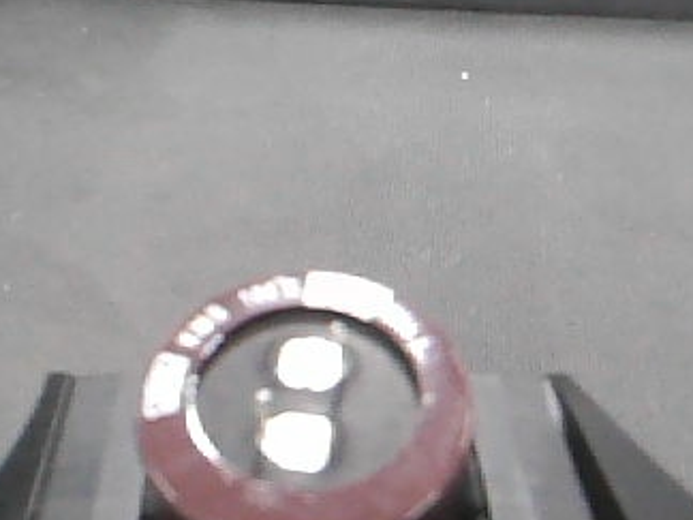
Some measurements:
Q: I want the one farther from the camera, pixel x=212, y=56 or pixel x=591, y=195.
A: pixel x=212, y=56
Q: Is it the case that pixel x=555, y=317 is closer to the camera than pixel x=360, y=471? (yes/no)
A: No.
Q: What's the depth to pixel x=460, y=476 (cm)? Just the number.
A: 9.8
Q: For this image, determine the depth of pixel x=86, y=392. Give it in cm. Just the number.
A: 10.9
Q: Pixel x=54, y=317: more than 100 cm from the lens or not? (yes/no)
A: No.
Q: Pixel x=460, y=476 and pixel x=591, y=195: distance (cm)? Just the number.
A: 56.7
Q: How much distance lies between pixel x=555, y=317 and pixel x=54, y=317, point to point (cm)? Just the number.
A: 26.3
